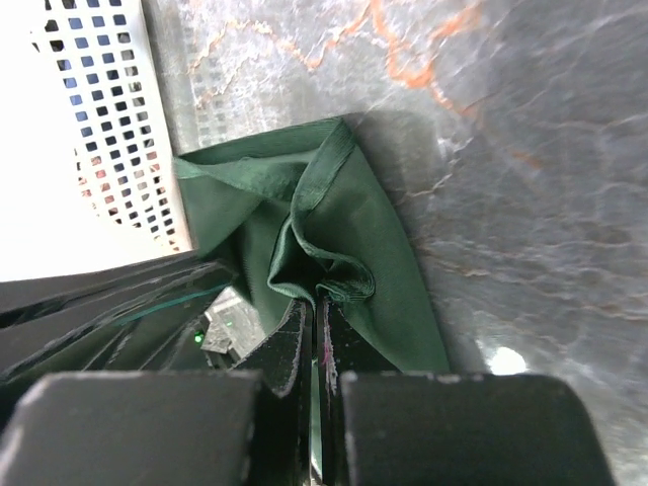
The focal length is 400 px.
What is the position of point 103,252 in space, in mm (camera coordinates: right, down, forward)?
(-174, 7, 313)

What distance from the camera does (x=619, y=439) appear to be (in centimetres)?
9.1

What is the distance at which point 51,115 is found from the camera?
9.62 inches

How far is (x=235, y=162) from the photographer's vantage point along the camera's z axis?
13.9 cm

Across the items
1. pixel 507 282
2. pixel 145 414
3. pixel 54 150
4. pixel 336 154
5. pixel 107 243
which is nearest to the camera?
pixel 145 414

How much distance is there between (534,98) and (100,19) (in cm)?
26.8

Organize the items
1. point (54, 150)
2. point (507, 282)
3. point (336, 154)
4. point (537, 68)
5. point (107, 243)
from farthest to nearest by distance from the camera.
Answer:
point (107, 243), point (54, 150), point (336, 154), point (507, 282), point (537, 68)

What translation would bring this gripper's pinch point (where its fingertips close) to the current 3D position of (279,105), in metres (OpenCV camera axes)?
(-0.016, -0.079, 0.017)

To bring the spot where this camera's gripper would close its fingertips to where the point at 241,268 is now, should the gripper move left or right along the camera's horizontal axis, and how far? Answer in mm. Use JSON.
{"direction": "left", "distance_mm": 28}

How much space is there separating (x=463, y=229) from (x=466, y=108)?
32mm

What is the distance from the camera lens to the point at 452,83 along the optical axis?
0.10 meters

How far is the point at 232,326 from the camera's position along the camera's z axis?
1.234ft

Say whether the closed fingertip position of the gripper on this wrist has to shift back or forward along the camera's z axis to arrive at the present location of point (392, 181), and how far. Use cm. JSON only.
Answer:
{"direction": "back", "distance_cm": 2.4}

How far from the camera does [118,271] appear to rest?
12.8cm

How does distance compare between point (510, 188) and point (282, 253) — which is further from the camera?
point (282, 253)

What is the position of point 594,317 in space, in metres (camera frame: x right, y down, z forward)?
(0.060, 0.016, 0.086)

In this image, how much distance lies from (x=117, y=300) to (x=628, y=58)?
0.446 ft

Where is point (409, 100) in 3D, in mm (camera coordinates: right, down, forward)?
(24, -39, 109)

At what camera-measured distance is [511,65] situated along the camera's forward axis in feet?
0.27

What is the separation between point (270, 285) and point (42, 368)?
0.225 ft

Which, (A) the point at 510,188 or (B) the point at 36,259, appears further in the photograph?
(B) the point at 36,259

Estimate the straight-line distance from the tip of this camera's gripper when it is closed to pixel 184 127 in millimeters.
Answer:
203

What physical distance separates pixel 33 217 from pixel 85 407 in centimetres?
29.2

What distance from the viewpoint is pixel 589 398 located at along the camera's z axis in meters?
0.09

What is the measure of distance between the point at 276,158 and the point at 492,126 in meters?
0.07

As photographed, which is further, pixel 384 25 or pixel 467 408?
pixel 384 25

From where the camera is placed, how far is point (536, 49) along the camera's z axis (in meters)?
0.08
